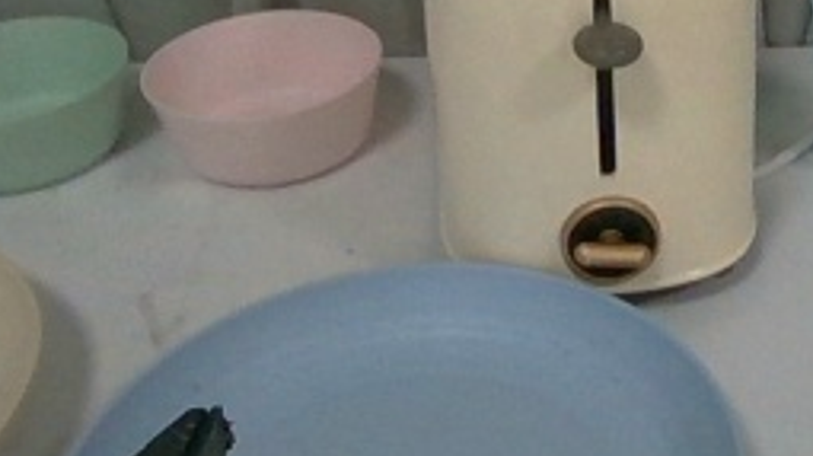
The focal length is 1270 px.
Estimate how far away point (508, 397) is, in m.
0.478
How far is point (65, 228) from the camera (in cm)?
59.2
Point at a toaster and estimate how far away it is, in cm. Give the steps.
Location: (588, 20)
Opposite edges: (428, 41), (754, 41)
Span in pixels = 754 - 428 = 326 px
Physical span ≈ 12.6 cm
Depth = focal length * physical span / span in pixels = 1270 * 12.6 / 326 = 49.1 cm
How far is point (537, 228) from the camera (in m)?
0.504
